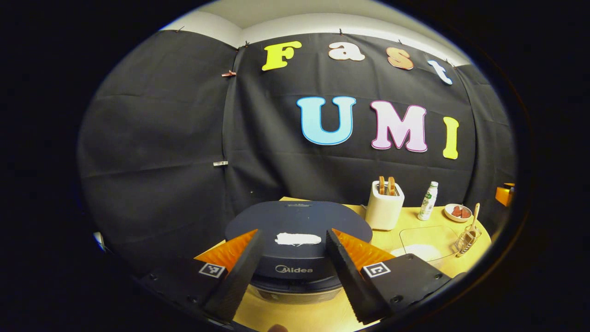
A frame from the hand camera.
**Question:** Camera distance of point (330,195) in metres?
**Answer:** ~0.836 m.

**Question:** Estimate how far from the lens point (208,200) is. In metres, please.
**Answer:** ~0.790 m.

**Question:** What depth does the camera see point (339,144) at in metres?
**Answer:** ~0.768 m.

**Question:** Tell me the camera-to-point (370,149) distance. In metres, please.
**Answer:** ~0.719 m.

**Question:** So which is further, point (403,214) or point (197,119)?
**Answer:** Point (197,119).

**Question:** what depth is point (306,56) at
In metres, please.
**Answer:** ~0.700 m.

